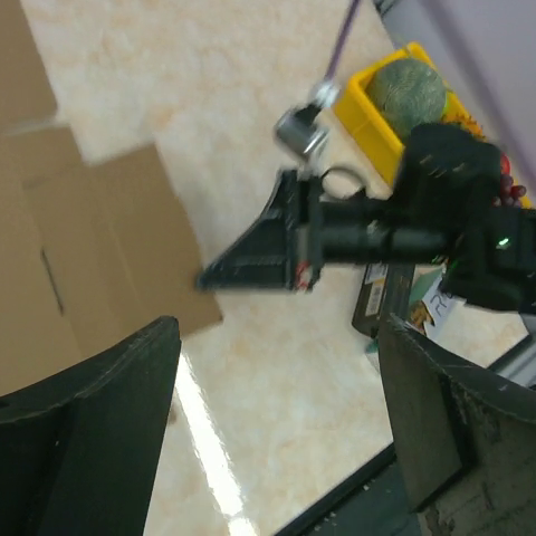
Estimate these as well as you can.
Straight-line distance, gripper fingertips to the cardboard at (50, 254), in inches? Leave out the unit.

12.3

